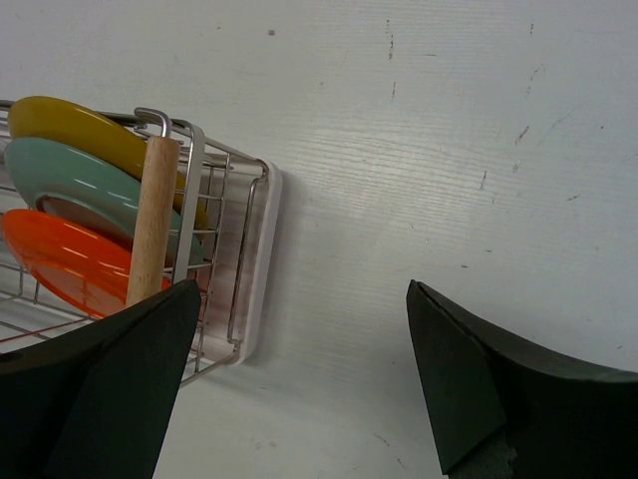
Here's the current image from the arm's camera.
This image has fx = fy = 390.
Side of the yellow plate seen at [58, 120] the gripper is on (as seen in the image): right
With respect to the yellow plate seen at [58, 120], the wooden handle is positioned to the right in the frame.
